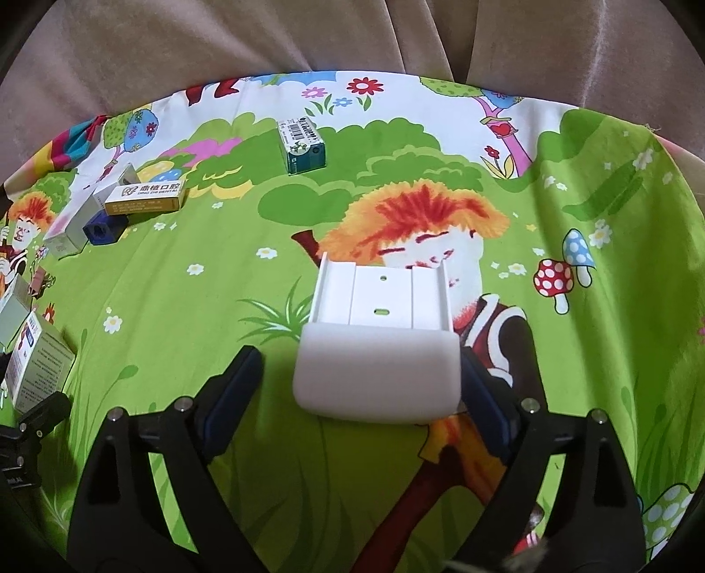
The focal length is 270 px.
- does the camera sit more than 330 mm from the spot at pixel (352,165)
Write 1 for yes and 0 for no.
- 0
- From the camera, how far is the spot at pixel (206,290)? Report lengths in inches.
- about 5.6 in
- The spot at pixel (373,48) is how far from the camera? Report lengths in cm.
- about 24.5 cm
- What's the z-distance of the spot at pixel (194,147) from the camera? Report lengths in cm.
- about 27.9 cm
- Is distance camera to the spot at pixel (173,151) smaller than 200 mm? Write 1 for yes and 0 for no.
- 0
